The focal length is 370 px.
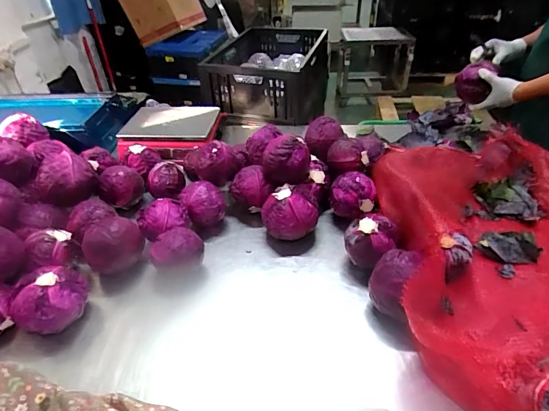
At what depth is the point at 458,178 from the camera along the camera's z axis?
0.970 meters

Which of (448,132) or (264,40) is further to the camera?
(264,40)

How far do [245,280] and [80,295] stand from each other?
1.126ft

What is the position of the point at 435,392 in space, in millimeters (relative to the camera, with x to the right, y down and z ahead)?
(274, 319, 635)

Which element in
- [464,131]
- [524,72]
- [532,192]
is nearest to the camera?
[532,192]

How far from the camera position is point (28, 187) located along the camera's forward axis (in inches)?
37.33

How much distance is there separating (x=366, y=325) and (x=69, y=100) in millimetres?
1278

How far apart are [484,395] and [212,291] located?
55.3 centimetres

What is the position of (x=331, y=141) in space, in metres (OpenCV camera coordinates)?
(0.156, -0.177, 1.025)

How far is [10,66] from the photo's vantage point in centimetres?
167.1

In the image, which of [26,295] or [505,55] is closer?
[26,295]

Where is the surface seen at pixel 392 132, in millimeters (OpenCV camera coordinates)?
(403, -250, 1274)

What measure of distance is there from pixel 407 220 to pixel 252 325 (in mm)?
393

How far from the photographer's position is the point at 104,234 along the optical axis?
2.654 ft

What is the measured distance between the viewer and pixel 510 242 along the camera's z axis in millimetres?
856

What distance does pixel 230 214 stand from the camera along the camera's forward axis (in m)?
1.013

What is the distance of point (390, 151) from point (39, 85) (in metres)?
1.861

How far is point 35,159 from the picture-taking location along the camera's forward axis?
95.8 cm

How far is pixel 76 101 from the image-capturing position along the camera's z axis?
1.345 metres

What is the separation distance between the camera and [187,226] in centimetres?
89.4

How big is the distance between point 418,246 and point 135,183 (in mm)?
734

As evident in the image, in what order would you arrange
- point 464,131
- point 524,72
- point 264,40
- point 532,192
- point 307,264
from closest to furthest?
point 307,264, point 532,192, point 524,72, point 464,131, point 264,40

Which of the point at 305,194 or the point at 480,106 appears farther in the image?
the point at 480,106
